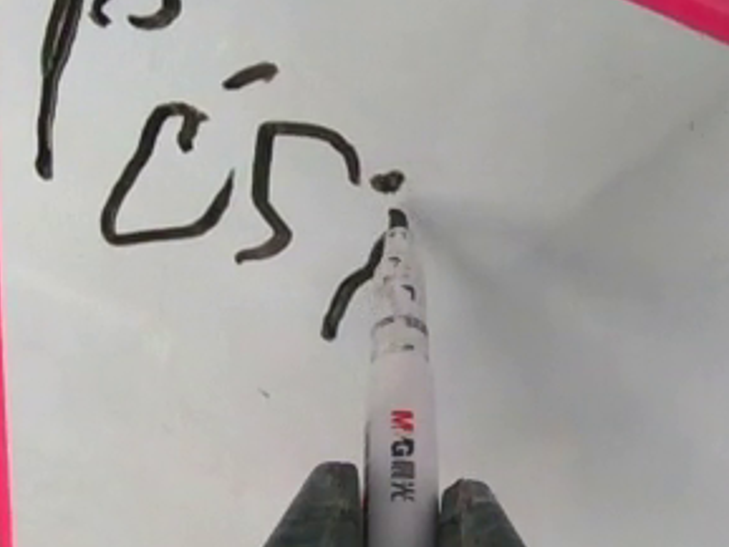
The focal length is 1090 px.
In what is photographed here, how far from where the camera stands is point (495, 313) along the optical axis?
205 mm

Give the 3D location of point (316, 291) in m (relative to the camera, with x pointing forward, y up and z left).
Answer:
(0.218, -0.004, 0.009)

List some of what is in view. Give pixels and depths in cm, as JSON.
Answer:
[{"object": "writing", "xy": [205, 165], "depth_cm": 20.3}, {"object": "marker", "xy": [402, 391], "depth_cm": 15.1}]

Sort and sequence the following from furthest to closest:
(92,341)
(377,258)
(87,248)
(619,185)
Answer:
(92,341)
(87,248)
(377,258)
(619,185)

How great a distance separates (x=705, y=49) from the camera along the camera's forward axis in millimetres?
153

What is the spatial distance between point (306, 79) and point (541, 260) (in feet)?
0.17

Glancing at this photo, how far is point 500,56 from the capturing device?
0.17 m

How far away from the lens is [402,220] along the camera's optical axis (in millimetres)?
192

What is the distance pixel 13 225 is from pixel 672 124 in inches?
5.30

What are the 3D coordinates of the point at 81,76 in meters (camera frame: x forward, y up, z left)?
(0.197, 0.034, 0.049)

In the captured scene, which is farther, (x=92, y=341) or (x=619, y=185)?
(x=92, y=341)

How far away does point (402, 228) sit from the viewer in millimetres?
186

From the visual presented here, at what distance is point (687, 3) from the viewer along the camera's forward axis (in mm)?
149

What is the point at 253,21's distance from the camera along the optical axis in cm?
17.8

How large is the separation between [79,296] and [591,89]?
4.93 inches

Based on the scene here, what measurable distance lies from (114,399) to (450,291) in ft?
0.33

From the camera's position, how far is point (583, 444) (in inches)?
8.74
